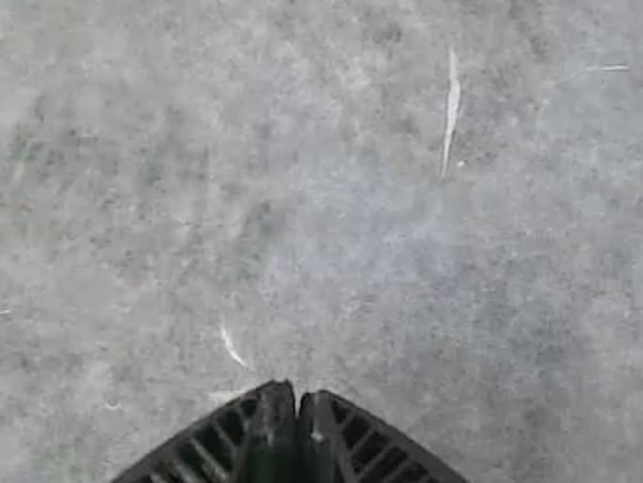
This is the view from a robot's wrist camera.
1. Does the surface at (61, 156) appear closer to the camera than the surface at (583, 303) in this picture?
no
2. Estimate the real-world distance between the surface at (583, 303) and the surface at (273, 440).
71 mm
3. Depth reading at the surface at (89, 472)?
159 mm
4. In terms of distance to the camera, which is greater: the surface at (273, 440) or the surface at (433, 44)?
the surface at (433, 44)
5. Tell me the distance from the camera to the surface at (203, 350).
164 mm
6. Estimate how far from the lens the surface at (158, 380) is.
164 mm
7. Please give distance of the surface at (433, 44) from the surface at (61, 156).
83 mm
